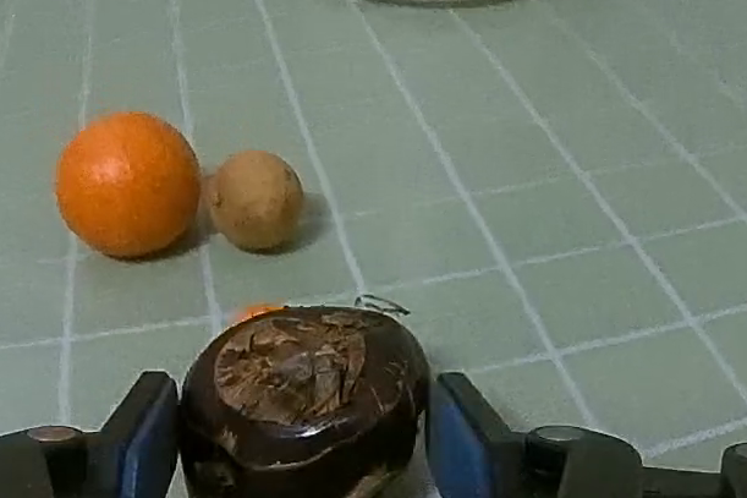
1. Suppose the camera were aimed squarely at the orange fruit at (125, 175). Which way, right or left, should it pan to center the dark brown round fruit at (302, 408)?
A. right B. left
A.
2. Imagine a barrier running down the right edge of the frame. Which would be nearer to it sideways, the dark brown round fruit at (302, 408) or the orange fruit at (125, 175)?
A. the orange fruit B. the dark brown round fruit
B.
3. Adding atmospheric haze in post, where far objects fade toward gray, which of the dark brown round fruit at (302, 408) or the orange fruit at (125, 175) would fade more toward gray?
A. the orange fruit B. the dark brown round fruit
A.
